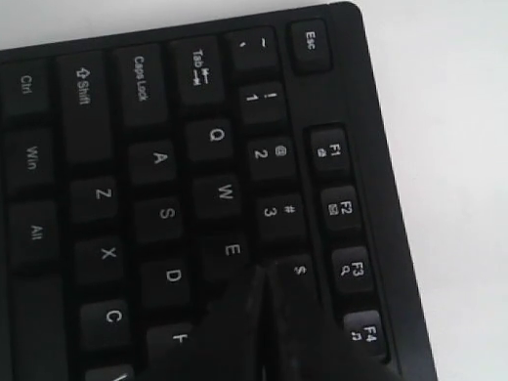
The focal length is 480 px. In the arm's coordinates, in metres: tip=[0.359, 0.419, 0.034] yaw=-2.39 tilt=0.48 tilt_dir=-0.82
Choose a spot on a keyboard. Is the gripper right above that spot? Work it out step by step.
Keyboard: pixel (139, 165)
Spot straight below the gripper: (262, 311)
Error right in the image ≈ -0.040 m
Error up in the image ≈ 0.044 m
Image right, in the arm's axes = (cos(yaw), sin(yaw)) = (cos(-2.39), sin(-2.39)) = (-0.731, -0.683)
Image up, in the arm's axes = (-sin(yaw), cos(yaw)) = (0.683, -0.731)
Move = error right · image right + error up · image up = -0.040 · (-0.731, -0.683) + 0.044 · (0.683, -0.731) = (0.059, -0.005) m
Goal = tip + move = (0.359, 0.419) + (0.059, -0.005) = (0.418, 0.414) m
Length of the move = √(0.059² + (-0.005)²) = 0.059 m
Lined up (within 0.02 m)? 0.059 ≥ 0.02, so no
